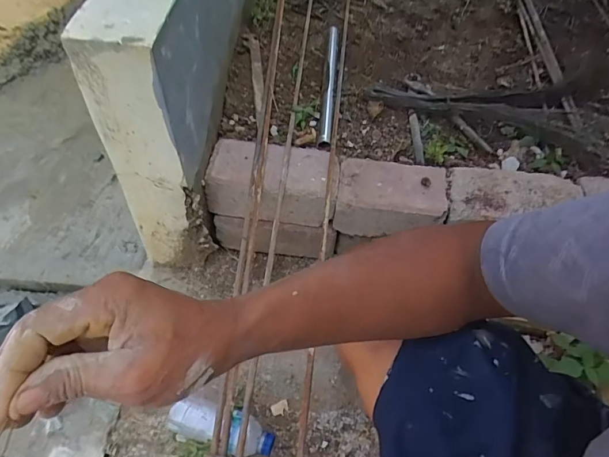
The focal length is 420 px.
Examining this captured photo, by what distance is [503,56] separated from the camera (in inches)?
34.48

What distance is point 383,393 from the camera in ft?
1.219

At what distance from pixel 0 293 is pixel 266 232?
1.733 feet

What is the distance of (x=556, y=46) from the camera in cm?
91.3

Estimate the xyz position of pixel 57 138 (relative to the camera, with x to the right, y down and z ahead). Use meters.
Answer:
(-0.558, -0.203, 0.944)

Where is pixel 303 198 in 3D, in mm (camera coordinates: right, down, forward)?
(-1, -46, 646)

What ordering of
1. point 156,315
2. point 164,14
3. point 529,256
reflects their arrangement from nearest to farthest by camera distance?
1. point 156,315
2. point 529,256
3. point 164,14

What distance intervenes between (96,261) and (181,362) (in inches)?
24.80

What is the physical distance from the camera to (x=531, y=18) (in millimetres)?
1010

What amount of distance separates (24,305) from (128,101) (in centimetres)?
42.6

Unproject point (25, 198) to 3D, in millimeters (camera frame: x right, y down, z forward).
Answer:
(-569, -60, 850)

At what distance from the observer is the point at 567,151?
0.710 meters

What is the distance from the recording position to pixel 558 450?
35.1 cm

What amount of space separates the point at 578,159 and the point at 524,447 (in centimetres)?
54.3

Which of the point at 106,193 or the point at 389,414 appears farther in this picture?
the point at 106,193

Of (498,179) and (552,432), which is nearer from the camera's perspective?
(552,432)

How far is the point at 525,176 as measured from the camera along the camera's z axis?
2.225ft

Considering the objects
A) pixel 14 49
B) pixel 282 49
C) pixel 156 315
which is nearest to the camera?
pixel 156 315

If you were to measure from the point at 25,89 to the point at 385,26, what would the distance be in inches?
35.47

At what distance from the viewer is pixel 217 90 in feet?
2.286

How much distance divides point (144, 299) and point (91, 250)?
0.643 meters

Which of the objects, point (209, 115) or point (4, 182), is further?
point (4, 182)

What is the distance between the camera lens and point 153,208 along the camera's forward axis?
1.998ft
